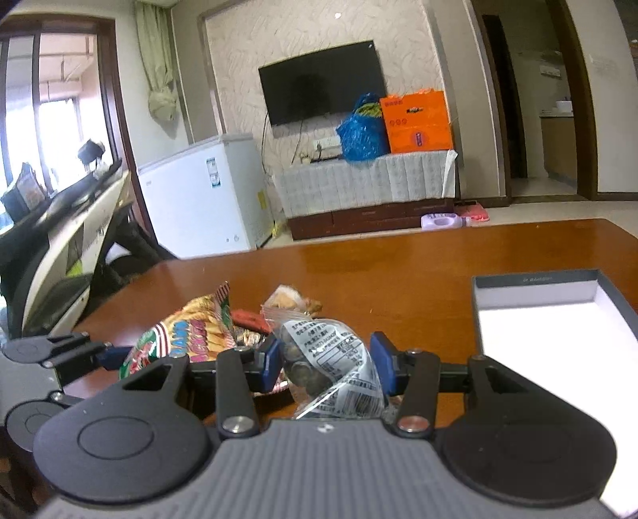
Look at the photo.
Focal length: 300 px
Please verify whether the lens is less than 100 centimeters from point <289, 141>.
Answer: Nope.
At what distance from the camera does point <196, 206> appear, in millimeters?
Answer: 1980 millimeters.
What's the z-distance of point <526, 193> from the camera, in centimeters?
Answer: 229.1 centimeters.
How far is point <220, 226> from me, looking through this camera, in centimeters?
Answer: 201.6 centimeters.
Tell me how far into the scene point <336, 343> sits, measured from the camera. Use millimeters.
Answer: 102 millimeters.
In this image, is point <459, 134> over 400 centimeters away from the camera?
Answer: Nope.
